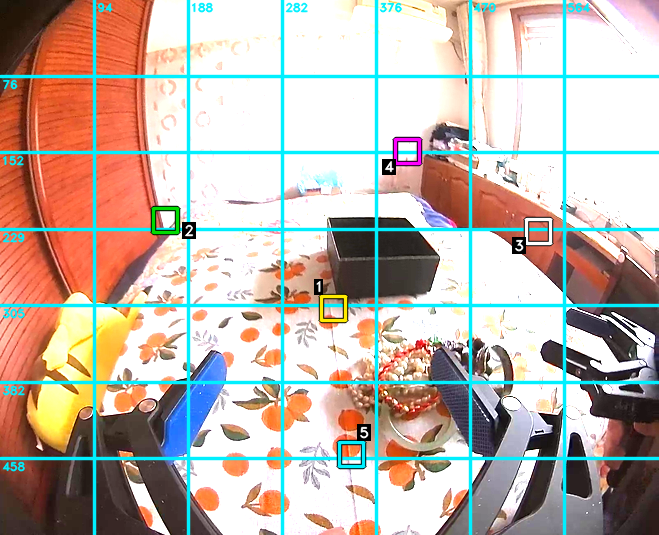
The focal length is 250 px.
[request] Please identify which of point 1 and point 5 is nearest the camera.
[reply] point 5
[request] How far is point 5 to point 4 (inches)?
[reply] about 92.6 inches
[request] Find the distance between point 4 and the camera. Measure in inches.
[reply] about 78.7 inches
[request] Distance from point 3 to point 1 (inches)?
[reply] about 56.3 inches
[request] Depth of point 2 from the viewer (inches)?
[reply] about 75.8 inches
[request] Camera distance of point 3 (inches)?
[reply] about 41.4 inches
